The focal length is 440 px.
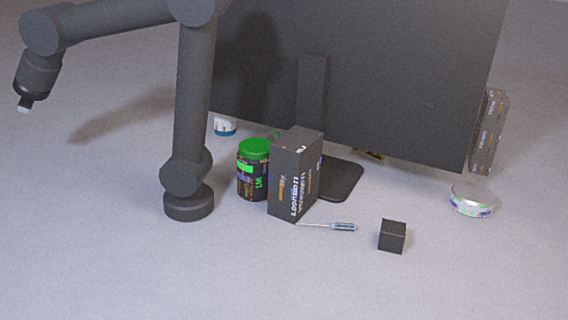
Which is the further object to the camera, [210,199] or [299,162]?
[210,199]

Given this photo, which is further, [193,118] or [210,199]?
[210,199]

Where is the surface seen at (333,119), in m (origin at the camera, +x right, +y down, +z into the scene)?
(0.101, -0.084, 0.906)

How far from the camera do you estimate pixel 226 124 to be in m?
1.120

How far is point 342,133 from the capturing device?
0.911 meters

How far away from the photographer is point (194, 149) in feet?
2.512

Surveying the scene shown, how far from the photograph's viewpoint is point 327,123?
916 mm

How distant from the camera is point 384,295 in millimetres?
696

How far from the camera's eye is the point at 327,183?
945mm

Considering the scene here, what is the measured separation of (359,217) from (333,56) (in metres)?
0.317

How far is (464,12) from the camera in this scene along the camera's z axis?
28.22 inches

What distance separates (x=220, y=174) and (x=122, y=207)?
0.226 meters

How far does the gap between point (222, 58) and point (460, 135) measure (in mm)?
514

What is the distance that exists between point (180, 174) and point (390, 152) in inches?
16.28

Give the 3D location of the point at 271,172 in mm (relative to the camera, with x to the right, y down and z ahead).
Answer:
(-24, 23, 807)

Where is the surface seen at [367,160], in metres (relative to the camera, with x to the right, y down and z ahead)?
(0.200, 0.002, 1.061)

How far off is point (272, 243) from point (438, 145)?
36.0cm

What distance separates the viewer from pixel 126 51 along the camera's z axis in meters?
1.760

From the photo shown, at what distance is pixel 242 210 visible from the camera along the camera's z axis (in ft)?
2.836

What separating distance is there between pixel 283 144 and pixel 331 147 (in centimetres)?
35.4
